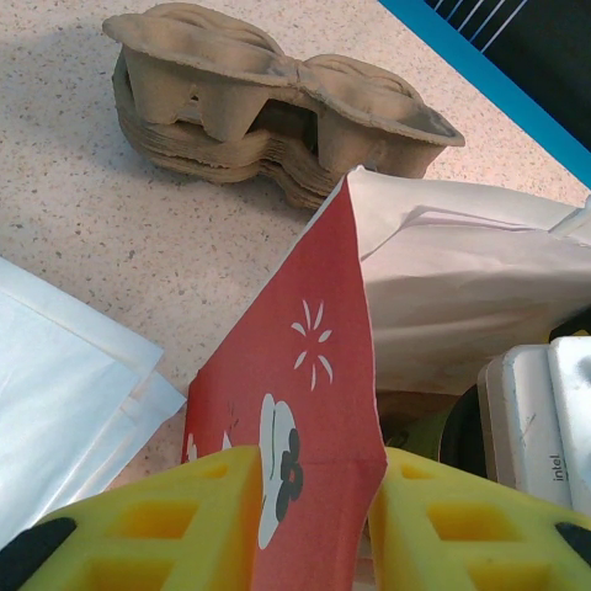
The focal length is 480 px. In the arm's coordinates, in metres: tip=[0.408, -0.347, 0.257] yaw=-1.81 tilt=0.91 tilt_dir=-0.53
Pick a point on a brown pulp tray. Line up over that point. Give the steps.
Brown pulp tray: pixel (224, 110)
Spot straight below the gripper: (314, 470)
Gap right in the picture ≈ -0.011 m
Gap up in the picture ≈ 0.191 m
Picture right, in the arm's axes = (cos(yaw), sin(yaw)) = (cos(-1.81), sin(-1.81)) = (-0.237, -0.972)
Picture up, in the arm's axes = (-sin(yaw), cos(yaw)) = (0.972, -0.237)
Move = gap right · picture right + gap up · picture up = -0.011 · (-0.237, -0.972) + 0.191 · (0.972, -0.237) = (0.188, -0.035) m
Target = tip + move = (0.408, -0.347) + (0.188, -0.035) = (0.596, -0.382) m
Distance to move = √(0.188² + (-0.035)²) = 0.191 m
Lined up to begin with (within 0.02 m)? 0.191 ≥ 0.02, so no
